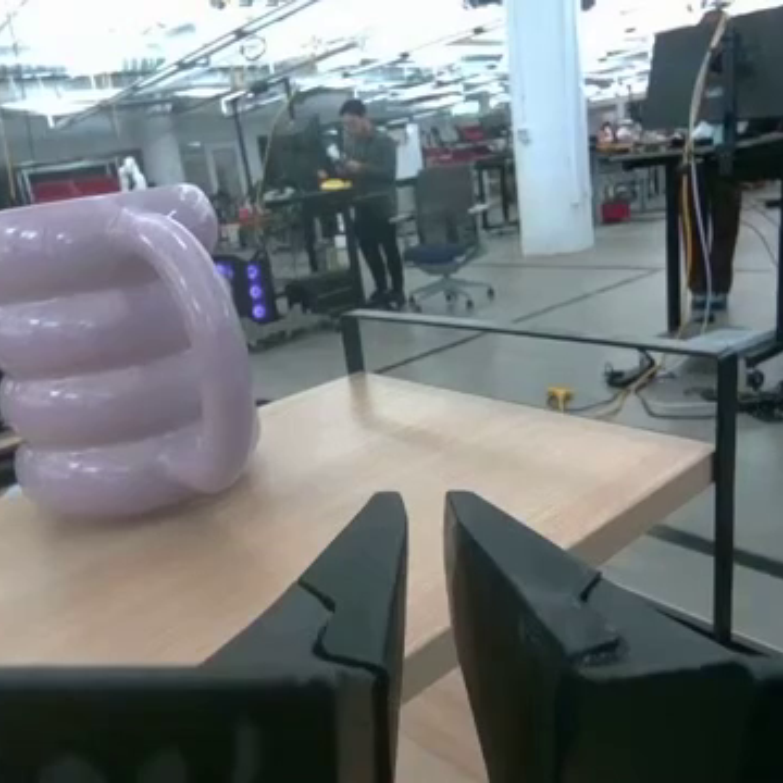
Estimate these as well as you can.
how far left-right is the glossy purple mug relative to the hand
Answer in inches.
Left: 3.4 inches

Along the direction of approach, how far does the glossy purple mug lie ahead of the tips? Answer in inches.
4.6 inches

